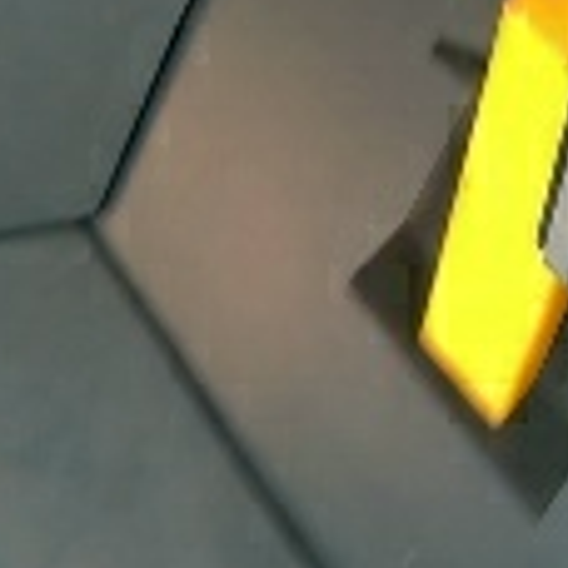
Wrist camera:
- Compare the point at (x=351, y=246) with the point at (x=42, y=271): which one is closer to the camera?
a) the point at (x=351, y=246) b) the point at (x=42, y=271)
- a
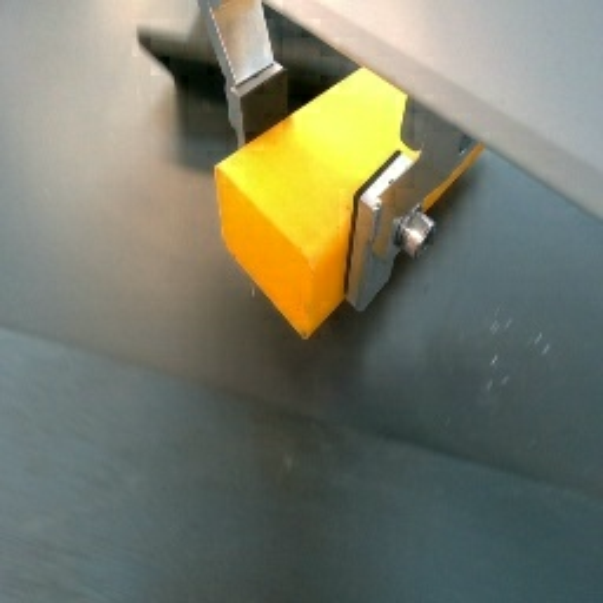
- Compare the point at (x=269, y=215) with the point at (x=458, y=191): which one is closer to the camera?
a) the point at (x=458, y=191) b) the point at (x=269, y=215)
- b
